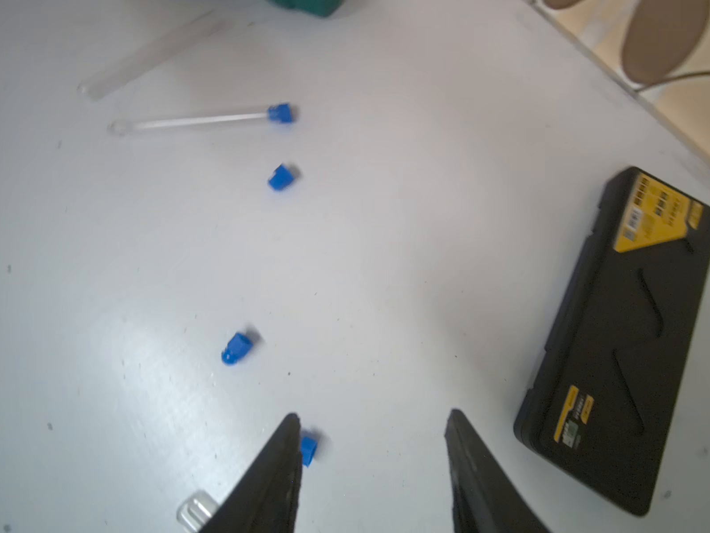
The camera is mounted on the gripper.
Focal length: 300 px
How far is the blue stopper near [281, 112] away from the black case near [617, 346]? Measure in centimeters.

35.0 centimeters

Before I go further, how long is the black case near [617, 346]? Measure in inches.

10.1 inches

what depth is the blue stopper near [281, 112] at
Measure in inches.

11.4 inches

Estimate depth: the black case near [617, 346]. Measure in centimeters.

23.7 centimeters

